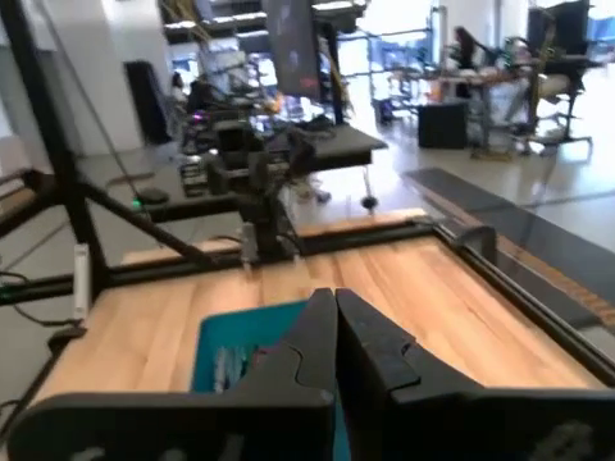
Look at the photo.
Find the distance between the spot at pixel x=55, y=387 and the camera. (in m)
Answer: 0.584
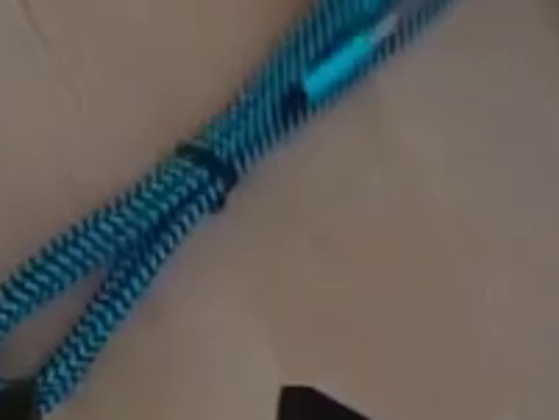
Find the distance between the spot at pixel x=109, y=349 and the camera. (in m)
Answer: 0.194
